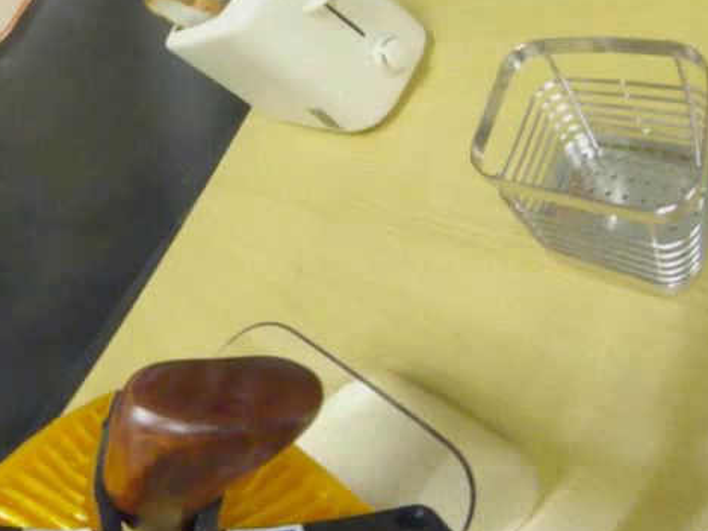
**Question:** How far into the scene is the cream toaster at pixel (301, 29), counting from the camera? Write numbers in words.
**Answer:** thirty-one centimetres

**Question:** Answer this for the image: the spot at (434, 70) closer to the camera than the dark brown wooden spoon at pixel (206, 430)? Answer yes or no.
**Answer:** no

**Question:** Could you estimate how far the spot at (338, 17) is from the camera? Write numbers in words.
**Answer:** thirty-one centimetres

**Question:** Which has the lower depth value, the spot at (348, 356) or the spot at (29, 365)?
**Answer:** the spot at (348, 356)

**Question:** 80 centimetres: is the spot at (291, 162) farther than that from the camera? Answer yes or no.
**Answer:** no

